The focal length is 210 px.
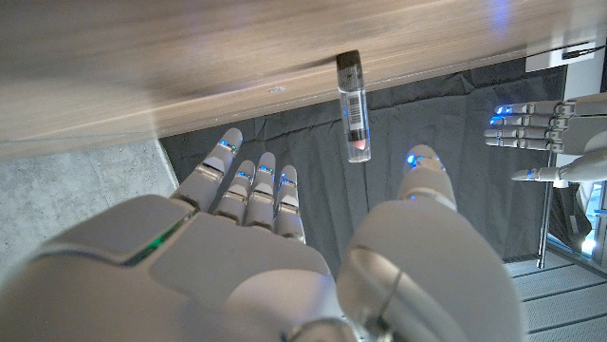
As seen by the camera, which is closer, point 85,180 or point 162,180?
point 85,180

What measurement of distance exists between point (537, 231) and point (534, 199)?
0.159 meters

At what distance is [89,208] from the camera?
1.758 ft

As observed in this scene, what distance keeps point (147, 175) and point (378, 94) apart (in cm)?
87.7

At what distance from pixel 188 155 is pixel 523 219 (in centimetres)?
148.0

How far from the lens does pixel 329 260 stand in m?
1.051

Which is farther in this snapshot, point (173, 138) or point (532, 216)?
point (532, 216)

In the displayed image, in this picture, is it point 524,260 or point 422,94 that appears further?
point 524,260

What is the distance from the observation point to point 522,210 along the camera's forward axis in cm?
93.3

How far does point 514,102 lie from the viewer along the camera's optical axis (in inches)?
31.04

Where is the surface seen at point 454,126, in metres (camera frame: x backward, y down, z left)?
(-0.820, -0.177, -0.606)

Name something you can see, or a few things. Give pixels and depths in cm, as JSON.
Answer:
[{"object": "lipstick", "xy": [353, 104], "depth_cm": 15.2}]

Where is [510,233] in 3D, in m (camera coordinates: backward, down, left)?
(-0.965, 0.242, -0.971)

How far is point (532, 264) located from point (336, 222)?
972 mm

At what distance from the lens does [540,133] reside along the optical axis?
0.372 metres

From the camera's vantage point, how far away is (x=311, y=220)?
968 mm

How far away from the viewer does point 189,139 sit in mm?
819

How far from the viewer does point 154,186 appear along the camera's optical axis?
77.2cm
